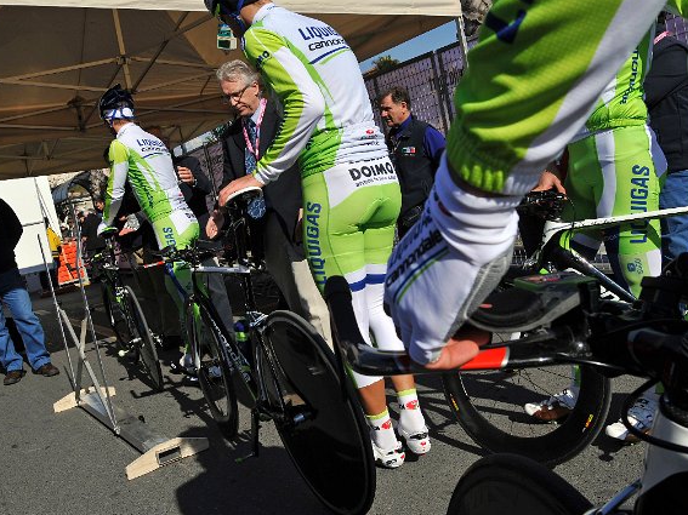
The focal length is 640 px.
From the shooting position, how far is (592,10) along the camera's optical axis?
59cm

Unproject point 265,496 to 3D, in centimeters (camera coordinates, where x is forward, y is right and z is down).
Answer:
(293, -36, 108)

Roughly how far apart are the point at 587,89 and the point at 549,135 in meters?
0.06

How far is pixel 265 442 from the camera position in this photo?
11.7ft

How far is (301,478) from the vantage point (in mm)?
2944

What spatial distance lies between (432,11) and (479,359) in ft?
18.4

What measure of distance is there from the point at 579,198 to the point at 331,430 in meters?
1.51

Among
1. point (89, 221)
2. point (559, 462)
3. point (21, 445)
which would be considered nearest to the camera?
point (559, 462)

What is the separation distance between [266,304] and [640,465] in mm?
1803

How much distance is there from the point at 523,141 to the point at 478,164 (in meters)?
0.05

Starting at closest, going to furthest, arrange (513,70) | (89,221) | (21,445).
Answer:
(513,70) < (21,445) < (89,221)

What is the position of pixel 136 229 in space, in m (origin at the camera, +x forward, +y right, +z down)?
(6.00, -1.94, -0.26)

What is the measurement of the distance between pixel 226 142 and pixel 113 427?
2.13 metres

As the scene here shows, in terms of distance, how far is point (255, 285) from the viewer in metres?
3.37

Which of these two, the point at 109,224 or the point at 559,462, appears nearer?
the point at 559,462

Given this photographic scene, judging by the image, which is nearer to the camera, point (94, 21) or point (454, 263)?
point (454, 263)

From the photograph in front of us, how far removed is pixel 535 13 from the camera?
60cm

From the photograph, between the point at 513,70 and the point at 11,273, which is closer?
the point at 513,70

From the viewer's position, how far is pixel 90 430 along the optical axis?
14.6 ft

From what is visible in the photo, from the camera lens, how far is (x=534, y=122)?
63 cm

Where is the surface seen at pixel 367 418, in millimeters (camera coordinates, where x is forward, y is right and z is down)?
(2825, 102, 706)

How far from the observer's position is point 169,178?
4.66 metres

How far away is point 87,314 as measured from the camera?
4.23 metres
